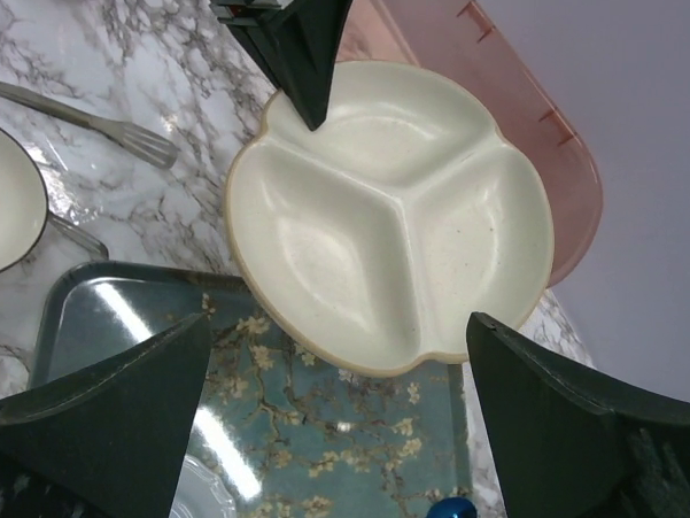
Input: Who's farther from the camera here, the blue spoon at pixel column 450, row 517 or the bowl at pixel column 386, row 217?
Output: the blue spoon
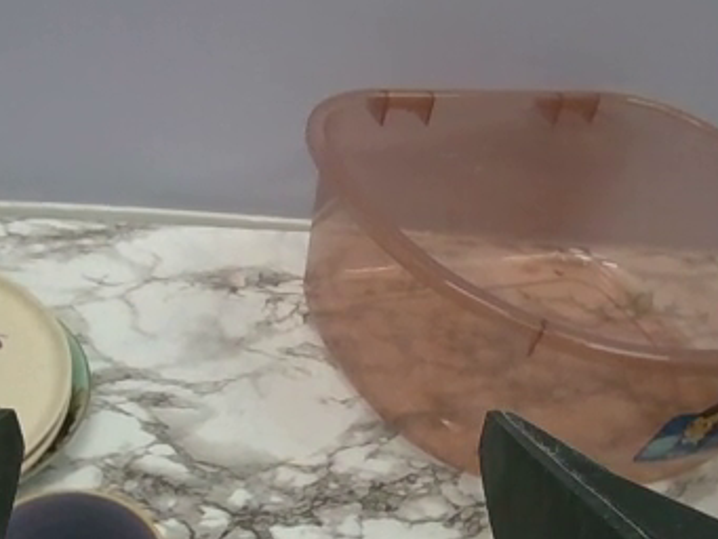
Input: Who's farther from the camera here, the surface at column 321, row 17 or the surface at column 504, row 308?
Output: the surface at column 321, row 17
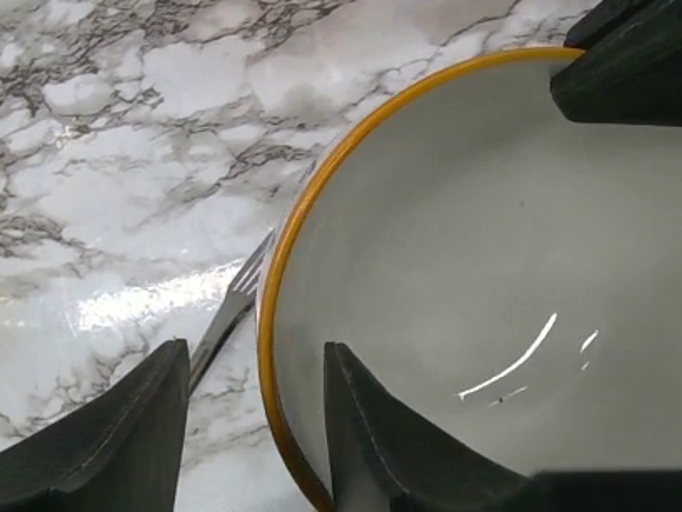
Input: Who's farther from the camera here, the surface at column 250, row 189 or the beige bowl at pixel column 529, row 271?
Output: the surface at column 250, row 189
